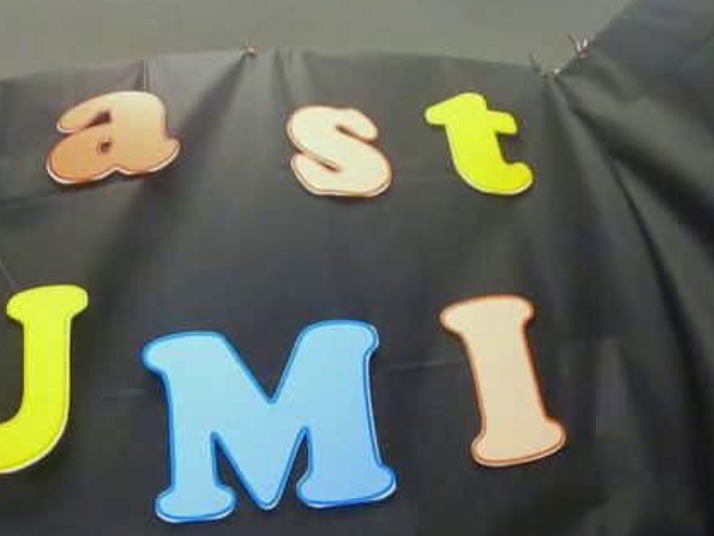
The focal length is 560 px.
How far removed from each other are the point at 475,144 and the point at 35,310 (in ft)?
2.856

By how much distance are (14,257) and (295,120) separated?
575 millimetres

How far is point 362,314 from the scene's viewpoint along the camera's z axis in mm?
839

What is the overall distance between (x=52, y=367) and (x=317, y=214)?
1.646 ft

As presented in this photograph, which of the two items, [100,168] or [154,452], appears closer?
[154,452]

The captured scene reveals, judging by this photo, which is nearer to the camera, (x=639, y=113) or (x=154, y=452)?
(x=154, y=452)

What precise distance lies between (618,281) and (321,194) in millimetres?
560

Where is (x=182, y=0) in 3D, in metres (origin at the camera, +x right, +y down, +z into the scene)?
(-0.629, -1.338, 2.022)

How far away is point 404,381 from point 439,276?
0.212 metres

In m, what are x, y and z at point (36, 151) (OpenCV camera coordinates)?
(-0.560, -0.274, 0.867)

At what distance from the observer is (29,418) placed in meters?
0.626

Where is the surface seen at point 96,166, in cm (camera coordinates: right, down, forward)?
(-43.6, -22.0, 87.0)

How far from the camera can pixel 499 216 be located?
0.997 metres

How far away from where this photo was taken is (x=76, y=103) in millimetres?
943

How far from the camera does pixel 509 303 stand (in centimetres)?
90.2

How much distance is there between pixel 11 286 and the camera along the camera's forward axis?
0.726 metres

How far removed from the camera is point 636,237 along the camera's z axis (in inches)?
38.13

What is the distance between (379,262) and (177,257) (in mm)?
320

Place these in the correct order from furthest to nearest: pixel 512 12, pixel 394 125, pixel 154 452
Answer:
pixel 512 12 > pixel 394 125 > pixel 154 452

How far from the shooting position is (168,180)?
882 mm

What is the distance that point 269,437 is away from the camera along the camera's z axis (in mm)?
708

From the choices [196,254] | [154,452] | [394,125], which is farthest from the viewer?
[394,125]
